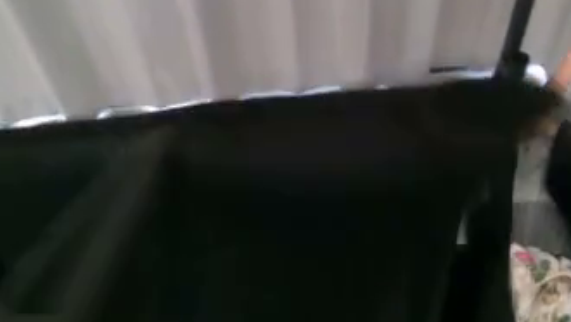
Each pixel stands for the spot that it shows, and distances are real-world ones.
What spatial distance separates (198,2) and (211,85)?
0.914 ft

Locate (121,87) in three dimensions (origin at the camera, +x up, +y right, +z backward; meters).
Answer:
(0.210, -0.464, -1.632)

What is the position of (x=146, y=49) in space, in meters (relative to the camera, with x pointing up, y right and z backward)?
(0.299, -0.371, -1.527)

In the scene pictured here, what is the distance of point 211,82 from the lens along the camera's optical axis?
160.6cm

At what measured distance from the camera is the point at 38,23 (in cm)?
141.6

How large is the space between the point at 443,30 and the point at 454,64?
15.5 centimetres

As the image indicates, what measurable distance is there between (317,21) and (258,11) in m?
0.16

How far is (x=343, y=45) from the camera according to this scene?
1.55 m

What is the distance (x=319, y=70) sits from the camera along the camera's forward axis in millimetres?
1625

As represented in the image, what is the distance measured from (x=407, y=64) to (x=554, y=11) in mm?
444

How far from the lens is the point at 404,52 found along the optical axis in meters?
1.56

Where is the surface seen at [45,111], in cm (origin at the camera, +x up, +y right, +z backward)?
(14.2, -68.8, -165.1)

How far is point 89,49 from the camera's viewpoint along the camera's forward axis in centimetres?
151.9

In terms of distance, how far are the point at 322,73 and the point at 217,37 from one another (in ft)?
1.08

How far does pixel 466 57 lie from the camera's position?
1.64 meters

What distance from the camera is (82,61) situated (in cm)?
154.2

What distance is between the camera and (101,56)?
5.050ft
